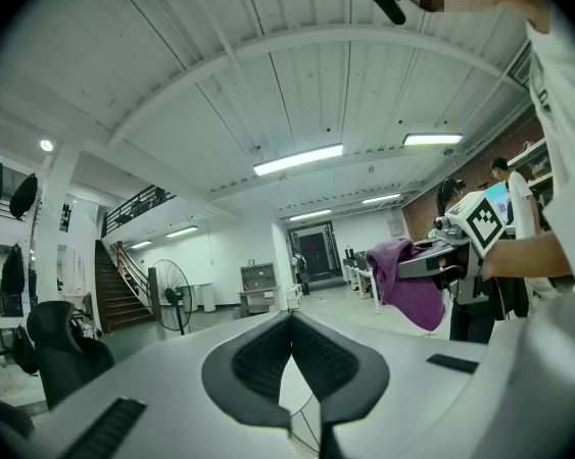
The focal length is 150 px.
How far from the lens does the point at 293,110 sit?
62.80 inches

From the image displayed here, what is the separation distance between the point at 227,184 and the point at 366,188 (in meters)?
3.665

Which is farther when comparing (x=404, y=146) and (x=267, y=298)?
(x=267, y=298)

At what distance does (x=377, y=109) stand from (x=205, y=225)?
4.804 m

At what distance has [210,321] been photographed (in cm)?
265.0

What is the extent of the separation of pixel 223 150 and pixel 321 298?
429.3 centimetres

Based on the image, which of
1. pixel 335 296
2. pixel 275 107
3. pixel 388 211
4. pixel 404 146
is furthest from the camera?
pixel 388 211

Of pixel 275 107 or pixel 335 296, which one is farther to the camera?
pixel 335 296

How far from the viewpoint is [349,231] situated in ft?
16.879

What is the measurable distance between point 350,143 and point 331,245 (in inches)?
146.37

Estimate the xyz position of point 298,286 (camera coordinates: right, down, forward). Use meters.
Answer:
(0.329, 1.665, 4.345)

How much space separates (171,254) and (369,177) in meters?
6.288

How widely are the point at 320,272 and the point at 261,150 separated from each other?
443.4 centimetres

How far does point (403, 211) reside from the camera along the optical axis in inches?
193.97

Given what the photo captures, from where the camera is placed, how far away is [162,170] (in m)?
1.920

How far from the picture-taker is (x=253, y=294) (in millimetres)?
3501

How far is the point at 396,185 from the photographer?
13.418ft

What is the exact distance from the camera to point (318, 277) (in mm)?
5283

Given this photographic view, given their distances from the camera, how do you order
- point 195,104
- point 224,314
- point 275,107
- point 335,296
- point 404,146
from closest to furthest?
point 195,104 → point 275,107 → point 404,146 → point 224,314 → point 335,296

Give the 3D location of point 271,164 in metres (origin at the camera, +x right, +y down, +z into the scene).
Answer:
(-0.213, -0.849, 1.929)

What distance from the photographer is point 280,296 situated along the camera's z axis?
3.541 meters

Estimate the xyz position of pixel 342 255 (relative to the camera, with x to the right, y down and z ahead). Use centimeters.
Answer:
(187.2, 88.0, 502.1)
